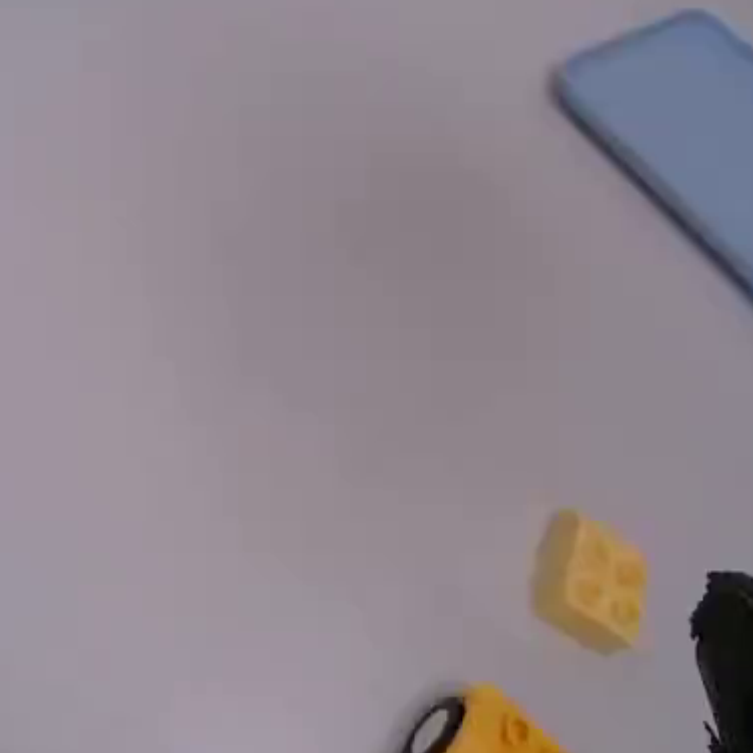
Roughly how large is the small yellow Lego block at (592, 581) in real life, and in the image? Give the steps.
Real size: about 4.2 cm
Opposite edges: (568, 633), (614, 535)
Size in pixels = sqrt((614 - 568)^2 + (633 - 535)^2) = 108 px
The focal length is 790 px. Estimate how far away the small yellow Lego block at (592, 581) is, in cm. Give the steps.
Distance from the camera = focal length * real size / size in pixels = 790 * 4.2 / 108 = 30.7 cm
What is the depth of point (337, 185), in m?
0.380
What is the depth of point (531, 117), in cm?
48.3
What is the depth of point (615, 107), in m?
0.526
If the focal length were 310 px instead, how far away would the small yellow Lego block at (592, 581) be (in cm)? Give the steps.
Distance from the camera = focal length * real size / size in pixels = 310 * 4.2 / 108 = 12.1 cm
